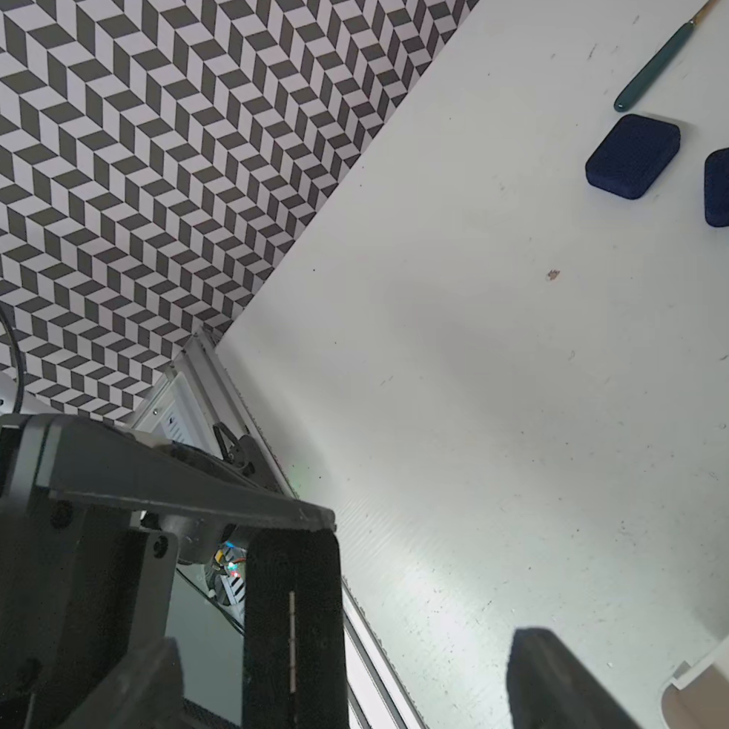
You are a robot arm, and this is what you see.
Tell me whether the held box seen at (291,640) sits left of the fingers. (yes/no)
Yes
how far do I still have to push forward to be even with the held box seen at (291,640)
Report lengths in inches.
1.2
